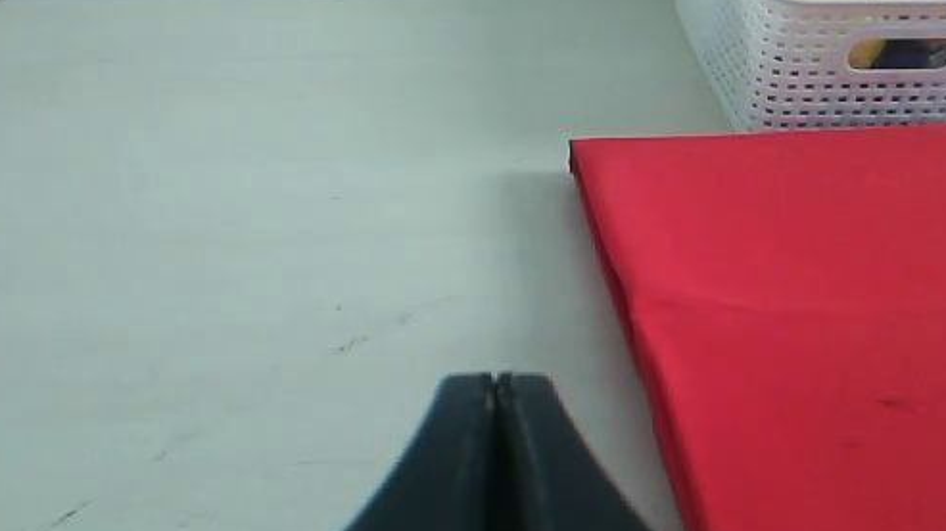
- A hand reaching in from which edge of the photo is more likely to knock the red cloth located at (x=866, y=315), right or left?
- right
- After flipping this image so top swaps with bottom, is the red cloth located at (x=866, y=315) on the right or left?
- right
